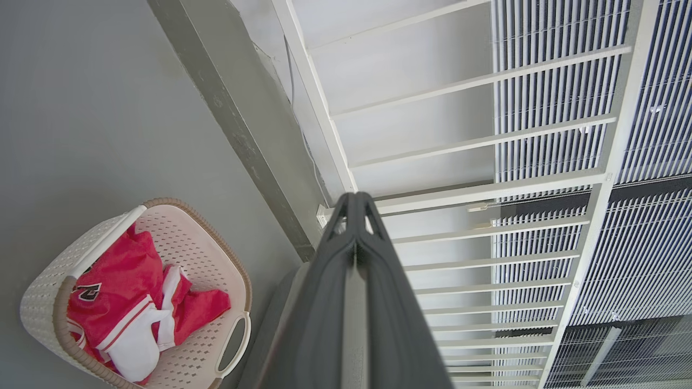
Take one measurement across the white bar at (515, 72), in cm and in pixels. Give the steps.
True size ≈ 76.8 cm
Edges: (331, 114), (630, 47)
Apparent size = sqrt((630 - 331)^2 + (114 - 47)^2) = 306 px
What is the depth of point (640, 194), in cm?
92.1
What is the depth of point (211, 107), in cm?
67.8
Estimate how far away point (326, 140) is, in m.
0.845
